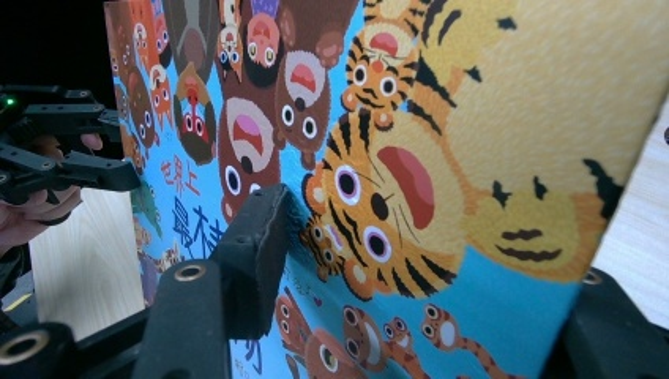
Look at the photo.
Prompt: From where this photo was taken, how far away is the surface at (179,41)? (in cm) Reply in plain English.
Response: Close to 14.7 centimetres.

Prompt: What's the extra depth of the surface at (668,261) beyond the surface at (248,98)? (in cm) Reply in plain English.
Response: Just about 11.7 centimetres.

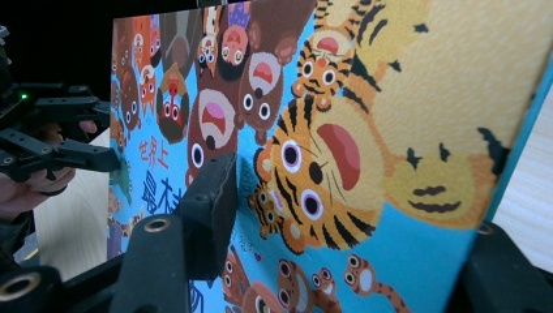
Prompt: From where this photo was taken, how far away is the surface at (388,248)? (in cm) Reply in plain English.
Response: Close to 6.2 centimetres.

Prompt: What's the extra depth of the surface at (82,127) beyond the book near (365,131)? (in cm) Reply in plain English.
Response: Just about 20.3 centimetres.

